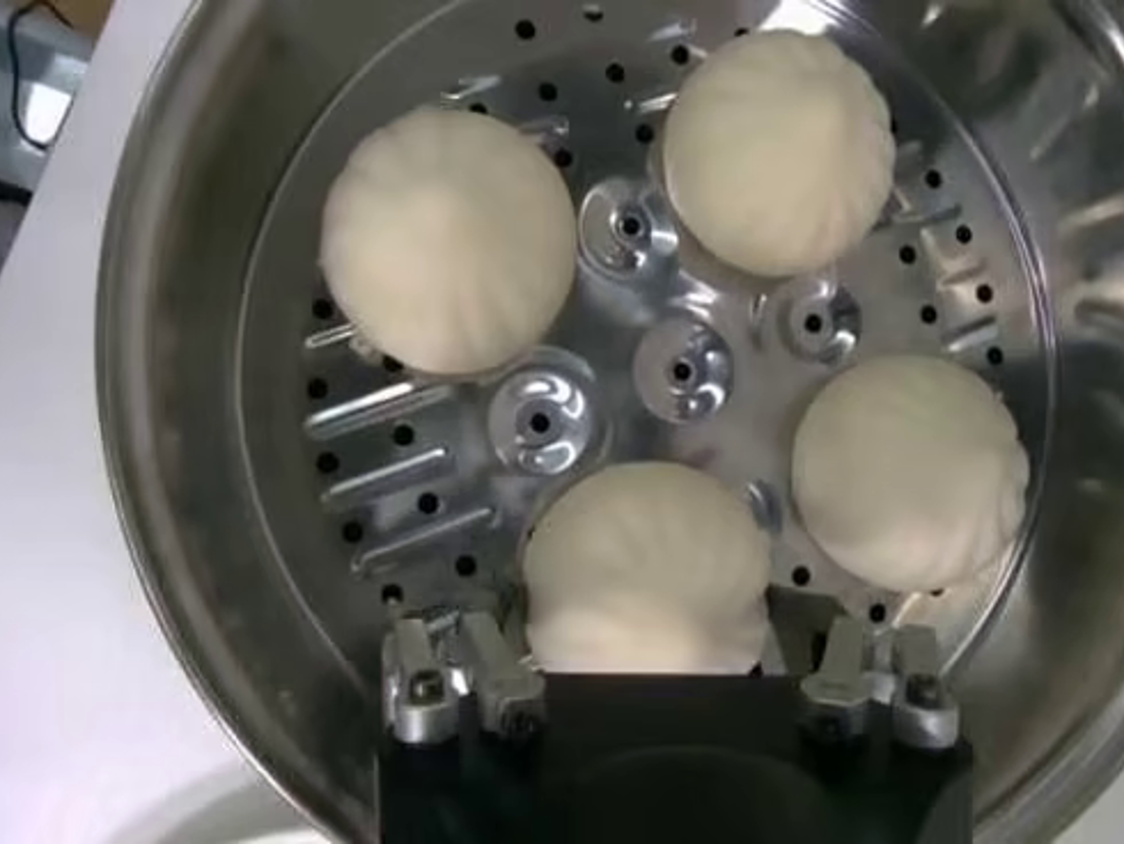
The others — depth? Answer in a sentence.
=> Looking through the camera, the others are about 20.2 centimeters away.
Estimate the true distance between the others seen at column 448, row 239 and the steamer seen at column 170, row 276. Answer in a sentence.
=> In the real scene, the others and the steamer are separated by 6.7 centimeters, point to point.
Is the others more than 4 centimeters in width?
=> Yes.
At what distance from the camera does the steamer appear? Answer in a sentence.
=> The steamer appears at a camera distance of 17.5 centimeters.
